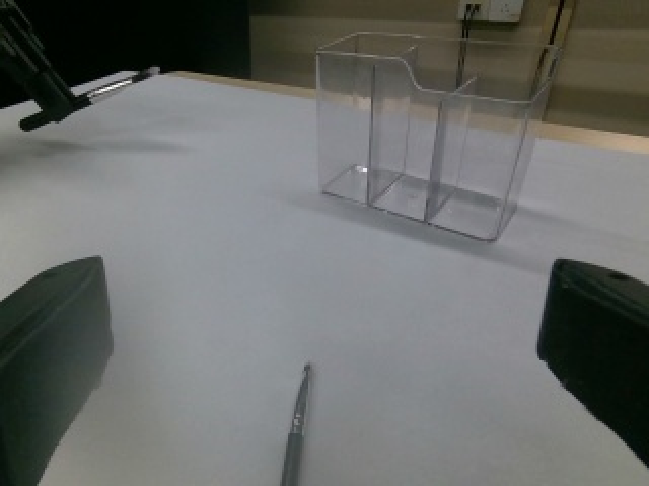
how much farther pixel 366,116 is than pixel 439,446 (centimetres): 10.5
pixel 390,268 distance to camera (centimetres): 25.7
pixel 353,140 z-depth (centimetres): 28.9
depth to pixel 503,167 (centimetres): 24.8
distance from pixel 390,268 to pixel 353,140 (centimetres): 8.9
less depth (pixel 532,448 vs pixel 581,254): pixel 532,448
